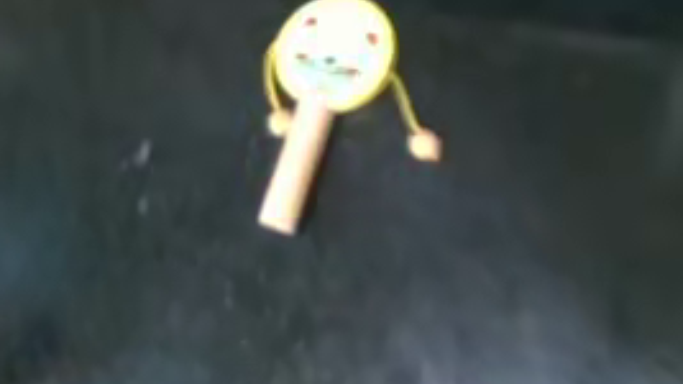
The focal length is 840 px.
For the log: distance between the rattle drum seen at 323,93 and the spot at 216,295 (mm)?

Around 96 millimetres.

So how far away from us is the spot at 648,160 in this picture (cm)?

About 30.8 centimetres.

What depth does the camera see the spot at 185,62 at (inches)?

Approximately 14.7 inches.

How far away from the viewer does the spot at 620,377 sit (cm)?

I'd estimate 29.9 centimetres.

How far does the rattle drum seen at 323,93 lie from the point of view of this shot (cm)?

Close to 33.4 centimetres.

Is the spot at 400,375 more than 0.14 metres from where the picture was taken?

yes

